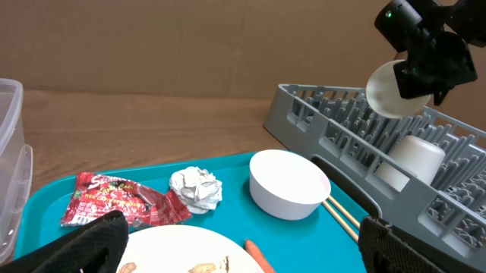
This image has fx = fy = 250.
Is the strip of image to the left of the red snack wrapper narrower than the strip to its right?
1) yes
2) no
1) yes
A card covers exactly one half of the image, left or right. Which half must it be if the red snack wrapper is hidden?
1) right
2) left
2) left
